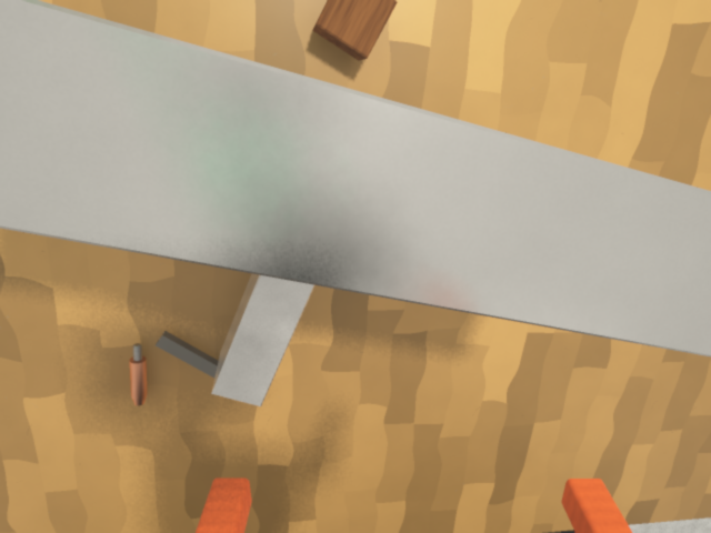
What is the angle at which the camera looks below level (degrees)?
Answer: 67 deg
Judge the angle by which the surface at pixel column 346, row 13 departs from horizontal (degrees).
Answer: 0 deg
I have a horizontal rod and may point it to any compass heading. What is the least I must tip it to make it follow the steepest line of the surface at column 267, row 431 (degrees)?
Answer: 0 deg
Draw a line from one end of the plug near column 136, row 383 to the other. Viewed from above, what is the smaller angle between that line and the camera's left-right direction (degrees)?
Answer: 83 deg
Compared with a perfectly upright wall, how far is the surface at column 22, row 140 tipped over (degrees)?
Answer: 90 deg
